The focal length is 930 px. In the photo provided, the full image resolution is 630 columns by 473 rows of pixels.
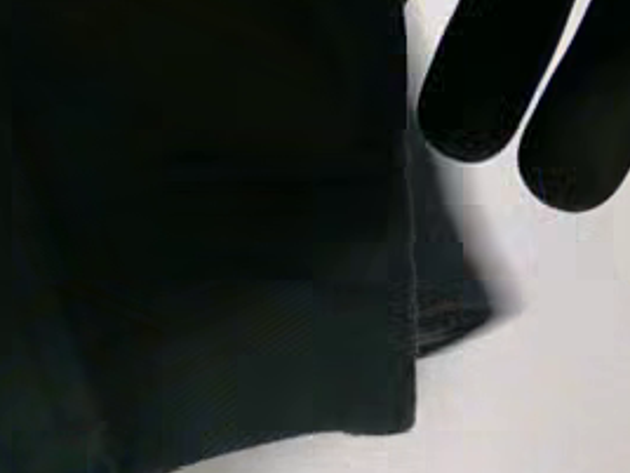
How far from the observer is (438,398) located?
294 millimetres

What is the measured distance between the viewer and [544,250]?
1.197 ft

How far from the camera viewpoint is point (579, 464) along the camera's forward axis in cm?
33.0

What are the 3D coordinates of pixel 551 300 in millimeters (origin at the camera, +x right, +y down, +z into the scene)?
(93, 25, 355)

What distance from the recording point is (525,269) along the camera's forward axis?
351mm

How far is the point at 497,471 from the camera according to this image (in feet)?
0.984

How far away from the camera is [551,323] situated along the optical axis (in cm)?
34.9

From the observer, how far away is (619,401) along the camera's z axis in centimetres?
36.1

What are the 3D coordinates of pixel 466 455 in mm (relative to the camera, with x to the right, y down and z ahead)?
(49, 70, 294)

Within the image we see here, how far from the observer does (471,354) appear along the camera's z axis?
31.2 centimetres

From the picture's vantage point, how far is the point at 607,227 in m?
0.406
